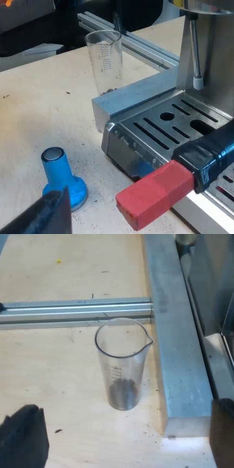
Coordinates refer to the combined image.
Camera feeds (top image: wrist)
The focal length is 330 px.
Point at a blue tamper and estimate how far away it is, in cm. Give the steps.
Location: (61, 179)
Edge pixels: (41, 155), (77, 208)
Size in the image = sqrt((77 - 41)^2 + (208 - 155)^2) = 64 px
Actual size ≈ 7.4 cm
Depth = focal length * actual size / size in the image = 330 * 7.4 / 64 = 38.2 cm
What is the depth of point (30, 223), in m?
0.082
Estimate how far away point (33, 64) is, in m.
0.676
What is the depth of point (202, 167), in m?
0.208
